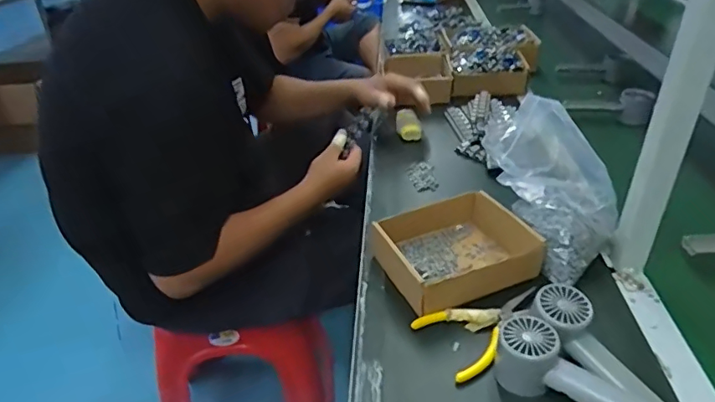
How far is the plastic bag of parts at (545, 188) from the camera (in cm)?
64.6
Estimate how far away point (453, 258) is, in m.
0.630
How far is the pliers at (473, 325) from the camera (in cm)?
56.8
